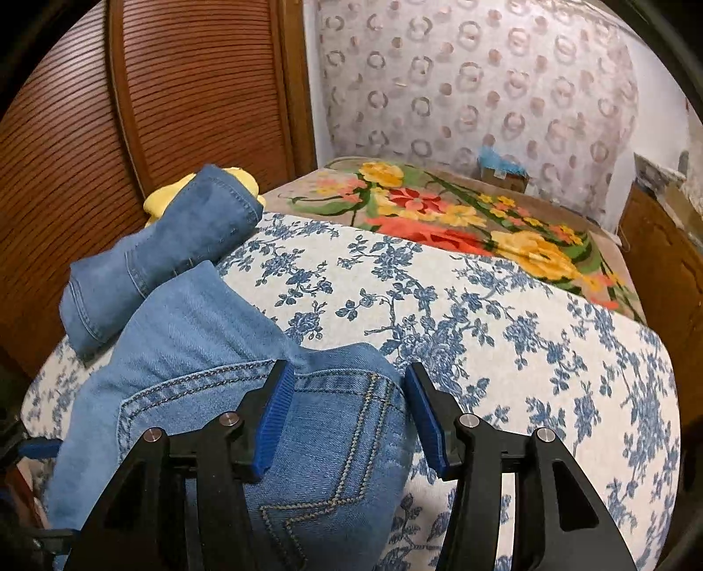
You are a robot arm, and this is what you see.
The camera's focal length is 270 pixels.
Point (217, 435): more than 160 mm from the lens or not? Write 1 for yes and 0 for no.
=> 0
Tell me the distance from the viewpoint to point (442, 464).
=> 66 mm
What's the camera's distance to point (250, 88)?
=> 749 mm
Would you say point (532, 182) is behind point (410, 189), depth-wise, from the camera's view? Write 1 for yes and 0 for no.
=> 1
